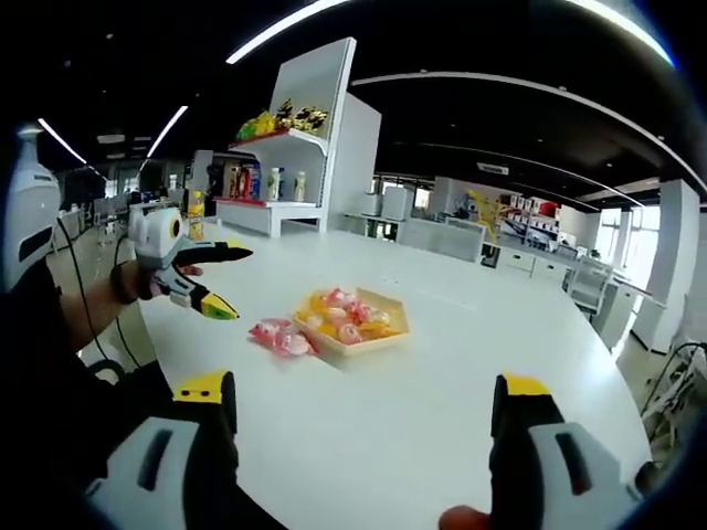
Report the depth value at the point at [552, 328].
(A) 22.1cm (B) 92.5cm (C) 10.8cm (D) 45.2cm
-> (D)
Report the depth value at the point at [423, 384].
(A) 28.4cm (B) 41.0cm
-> (A)
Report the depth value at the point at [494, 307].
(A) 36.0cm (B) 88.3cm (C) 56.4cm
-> (C)
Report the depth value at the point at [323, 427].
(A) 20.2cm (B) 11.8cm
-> (A)
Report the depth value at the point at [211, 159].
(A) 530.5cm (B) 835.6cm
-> (A)
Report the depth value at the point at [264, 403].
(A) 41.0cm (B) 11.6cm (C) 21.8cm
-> (C)
